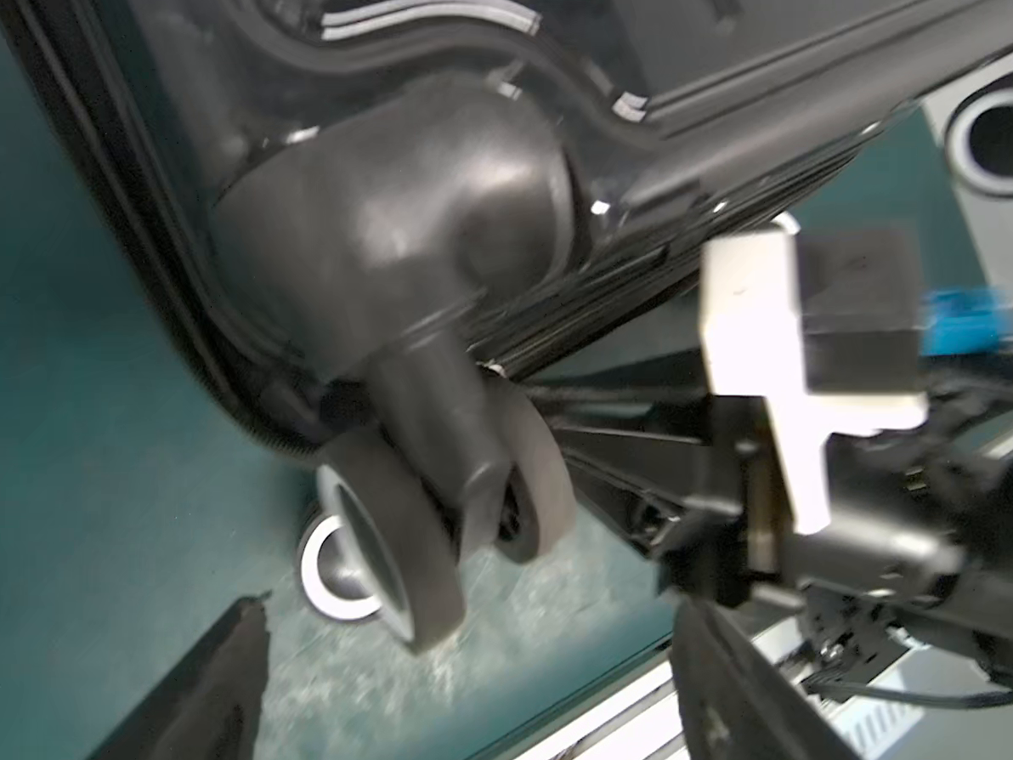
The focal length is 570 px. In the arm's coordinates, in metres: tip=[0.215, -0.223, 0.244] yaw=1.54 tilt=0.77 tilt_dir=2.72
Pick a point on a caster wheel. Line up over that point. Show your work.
Caster wheel: pixel (337, 591)
Going straight down, the gripper lands at: (330, 519)
Gap right in the image ≈ 0.005 m
Gap up in the image ≈ -0.033 m
Image right, in the arm's axes = (cos(yaw), sin(yaw)) = (cos(1.54), sin(1.54)) = (0.031, 1.000)
Image up, in the arm's axes = (-sin(yaw), cos(yaw)) = (-1.000, 0.031)
Move = gap right × image right + gap up × image up = 0.005 × (0.031, 1.000) + (-0.033) × (-1.000, 0.031) = (0.033, 0.004) m
Target = tip + move = (0.215, -0.223) + (0.033, 0.004) = (0.248, -0.219) m
Length of the move = √(0.033² + 0.004²) = 0.033 m
Lined up already (within 0.02 m)? 0.033 ≥ 0.02, so no
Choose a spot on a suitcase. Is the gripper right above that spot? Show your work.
Suitcase: pixel (422, 70)
Going straight down, the gripper lands at: (330, 519)
Gap right in the image ≈ -0.009 m (measured parallel to the ground, though from here the point appears right of the landing spot)
Gap up in the image ≈ 0.105 m
Image right, in the arm's axes = (cos(yaw), sin(yaw)) = (cos(1.54), sin(1.54)) = (0.031, 1.000)
Image up, in the arm's axes = (-sin(yaw), cos(yaw)) = (-1.000, 0.031)
Move = gap right × image right + gap up × image up = -0.009 × (0.031, 1.000) + 0.105 × (-1.000, 0.031) = (-0.105, -0.006) m
Target = tip + move = (0.215, -0.223) + (-0.105, -0.006) = (0.110, -0.229) m
Length of the move = √((-0.105)² + (-0.006)²) = 0.105 m
Lined up (within 0.02 m)? 0.105 ≥ 0.02, so no
